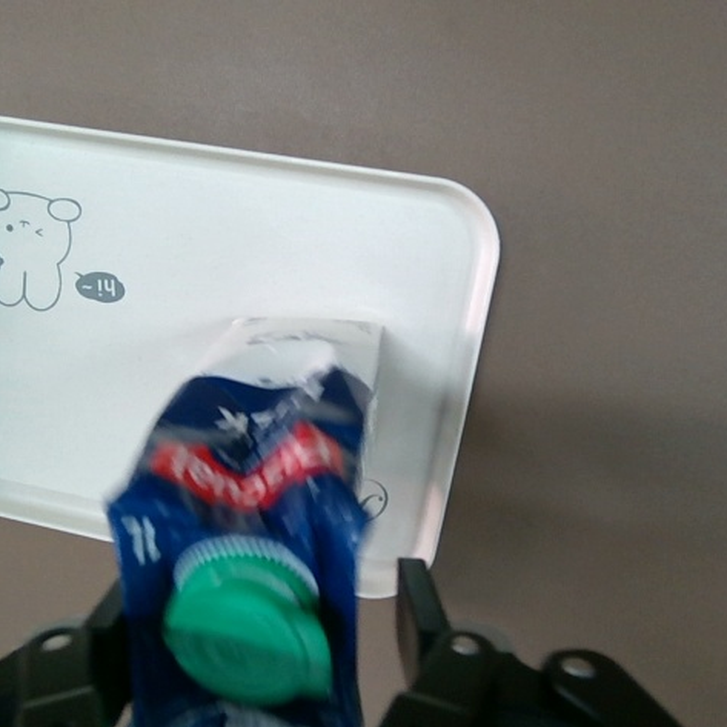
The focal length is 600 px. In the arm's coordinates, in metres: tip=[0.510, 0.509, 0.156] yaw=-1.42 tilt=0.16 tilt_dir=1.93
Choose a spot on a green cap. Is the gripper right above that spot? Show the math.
Green cap: at (249, 637)
Where the gripper would land: (282, 587)
Error right in the picture ≈ 0.006 m (as if seen from straight overhead; perspective puts the point's pixel left of the landing spot)
Error up in the picture ≈ 0.021 m (as if seen from straight overhead; perspective puts the point's pixel below the landing spot)
Picture right, in the arm's axes = (cos(yaw), sin(yaw)) = (cos(-1.42), sin(-1.42)) = (0.150, -0.989)
Picture up, in the arm's axes = (-sin(yaw), cos(yaw)) = (0.989, 0.150)
Move = error right * picture right + error up * picture up = 0.006 * (0.150, -0.989) + 0.021 * (0.989, 0.150) = (0.022, -0.003) m
New position = tip + move = (0.510, 0.509) + (0.022, -0.003) = (0.532, 0.506) m
Distance to move = sqrt(0.022^2 + (-0.003)^2) = 0.022 m
Lined up (within 0.02 m)? 0.022 >= 0.02, so no
